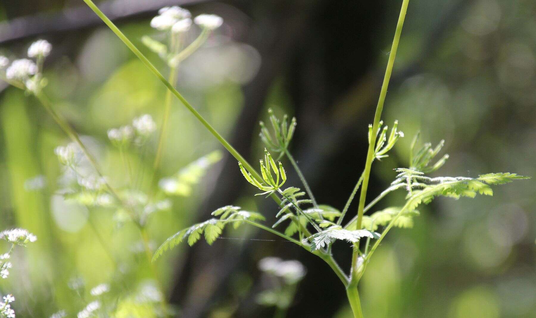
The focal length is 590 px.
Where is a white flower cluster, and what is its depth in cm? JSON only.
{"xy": [283, 268], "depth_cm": 34.0}
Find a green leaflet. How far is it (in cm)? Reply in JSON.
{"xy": [208, 228], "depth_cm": 20.6}
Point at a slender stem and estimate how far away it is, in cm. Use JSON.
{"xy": [164, 122], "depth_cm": 29.8}
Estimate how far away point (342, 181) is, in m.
0.44
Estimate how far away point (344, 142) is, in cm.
45.3
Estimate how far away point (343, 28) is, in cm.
46.8
